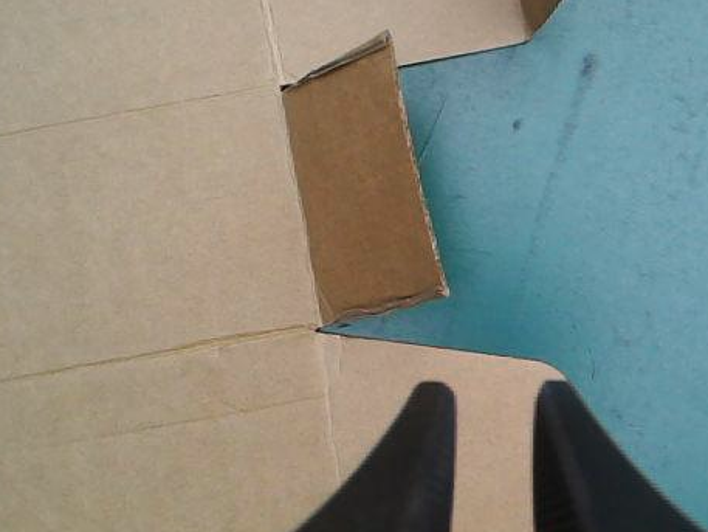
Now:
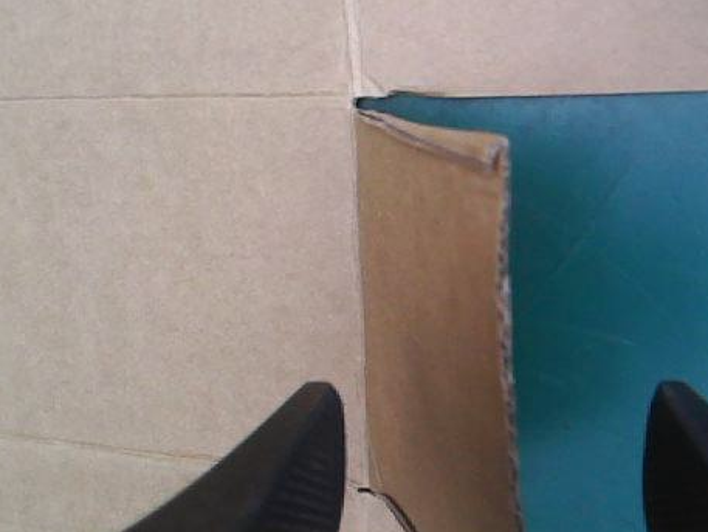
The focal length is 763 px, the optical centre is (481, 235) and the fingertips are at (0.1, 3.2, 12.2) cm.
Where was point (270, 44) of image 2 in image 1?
[222, 64]
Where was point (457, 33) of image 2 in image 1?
[338, 41]
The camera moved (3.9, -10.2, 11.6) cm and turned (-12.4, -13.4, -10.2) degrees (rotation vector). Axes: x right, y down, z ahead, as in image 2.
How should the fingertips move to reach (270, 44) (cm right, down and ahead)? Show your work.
In image 1: (222, 64)
Lens distortion: small
Without the rotation = (222, 64) rotated by (12.4, 13.4, 10.2) degrees = (447, -138)
Shift in y = -138 − 44 = -182 px
Pixels from centre = -138 − 235 = -373 px
Depth = (focal length × move down − pixels from centre × move ahead) / shift = (763 × (-10.2) − (-373) × 11.6) / (-182) = (-7782.6 − (-4326.8)) / (-182) = -3455.8 / (-182) = 19.0 cm
Right of the camera = (x − centre x) × depth / focal length = (270 − 481) × 19.0 / 763 = -5.3 cm
Down from the camera = (y − centre y) × depth / focal length = (44 − 235) × 19.0 / 763 = -4.8 cm
From the fingertips = (right, down, depth) − fingertips = (-5.3, -4.8, 19.0) − (0.1, 3.2, 12.2) = (-5.4, -8.0, 6.8) cm
Would closing now pinch that exact spot? no
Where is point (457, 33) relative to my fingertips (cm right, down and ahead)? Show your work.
In image 1: (338, 41)
Lens distortion: small
Without the rotation = (338, 41) rotated by (12.4, 13.4, 10.2) degrees = (568, -153)
Shift in y = -153 − 33 = -186 px
Pixels from centre = -153 − 235 = -388 px
Depth = (focal length × move down − pixels from centre × move ahead) / shift = (763 × (-10.2) − (-388) × 11.6) / (-186) = (-7782.6 − (-4500.8)) / (-186) = -3281.8 / (-186) = 17.6 cm
Right of the camera = (x − centre x) × depth / focal length = (457 − 481) × 17.6 / 763 = -0.6 cm
Down from the camera = (y − centre y) × depth / focal length = (33 − 235) × 17.6 / 763 = -4.7 cm
From the fingertips = (right, down, depth) − fingertips = (-0.6, -4.7, 17.6) − (0.1, 3.2, 12.2) = (-0.7, -7.9, 5.4) cm
Would closing now pinch that exact spot? no
